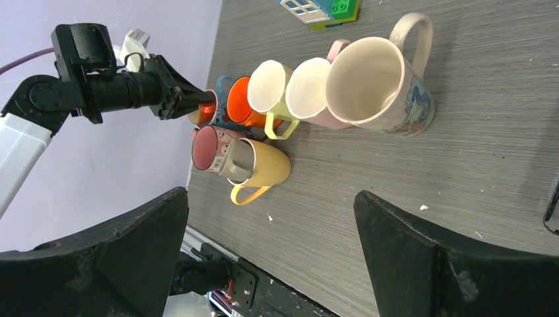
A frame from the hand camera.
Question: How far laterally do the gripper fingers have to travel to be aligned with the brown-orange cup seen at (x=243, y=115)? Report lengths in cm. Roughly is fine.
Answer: left by 6 centimetres

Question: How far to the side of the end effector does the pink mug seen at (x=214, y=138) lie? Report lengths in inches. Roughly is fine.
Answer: left by 4 inches

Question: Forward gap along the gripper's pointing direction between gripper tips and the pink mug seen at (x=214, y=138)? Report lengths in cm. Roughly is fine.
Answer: 28 centimetres

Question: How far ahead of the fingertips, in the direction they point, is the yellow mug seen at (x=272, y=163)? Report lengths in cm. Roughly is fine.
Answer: 23 centimetres

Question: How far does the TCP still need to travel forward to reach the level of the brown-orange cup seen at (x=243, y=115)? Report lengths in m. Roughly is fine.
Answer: 0.32 metres

